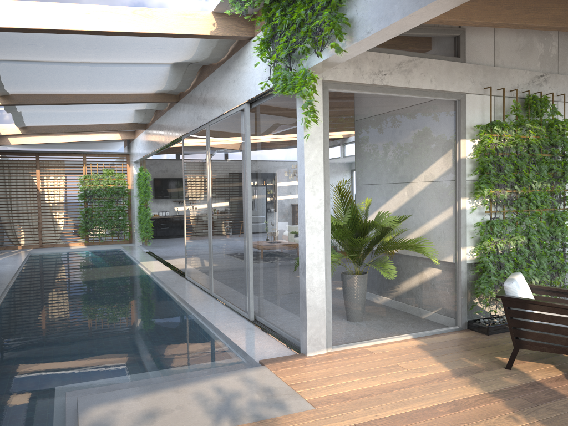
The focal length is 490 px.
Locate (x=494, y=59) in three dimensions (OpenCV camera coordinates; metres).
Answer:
(2.42, -1.76, 5.65)

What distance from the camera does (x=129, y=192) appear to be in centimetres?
1703

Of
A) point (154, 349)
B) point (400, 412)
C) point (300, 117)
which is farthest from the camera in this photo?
point (154, 349)

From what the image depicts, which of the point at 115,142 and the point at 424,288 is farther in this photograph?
the point at 115,142

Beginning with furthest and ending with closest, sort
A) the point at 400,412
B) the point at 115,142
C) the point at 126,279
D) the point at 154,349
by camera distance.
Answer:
the point at 115,142 → the point at 126,279 → the point at 154,349 → the point at 400,412

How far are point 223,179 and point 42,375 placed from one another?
3.49 meters

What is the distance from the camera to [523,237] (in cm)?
571

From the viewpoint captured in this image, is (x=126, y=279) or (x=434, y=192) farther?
(x=126, y=279)

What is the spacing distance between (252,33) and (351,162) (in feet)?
6.89

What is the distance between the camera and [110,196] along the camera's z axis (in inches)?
653

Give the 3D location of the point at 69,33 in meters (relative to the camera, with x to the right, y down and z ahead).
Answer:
(-2.22, -1.86, 5.07)

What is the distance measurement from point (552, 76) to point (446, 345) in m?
3.56

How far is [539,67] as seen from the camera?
5.95m

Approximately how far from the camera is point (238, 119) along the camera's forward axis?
6.38 m

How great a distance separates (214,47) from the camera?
6527 mm

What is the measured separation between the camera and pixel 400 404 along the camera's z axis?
361 centimetres

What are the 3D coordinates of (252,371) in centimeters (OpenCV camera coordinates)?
(-28, 141, 435)

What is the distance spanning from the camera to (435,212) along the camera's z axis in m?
5.39

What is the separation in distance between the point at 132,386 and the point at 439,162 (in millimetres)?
3814

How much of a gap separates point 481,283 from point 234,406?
3.16 metres

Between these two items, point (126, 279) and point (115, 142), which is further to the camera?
point (115, 142)

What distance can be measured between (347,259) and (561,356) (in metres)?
2.17

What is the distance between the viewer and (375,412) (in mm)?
3484
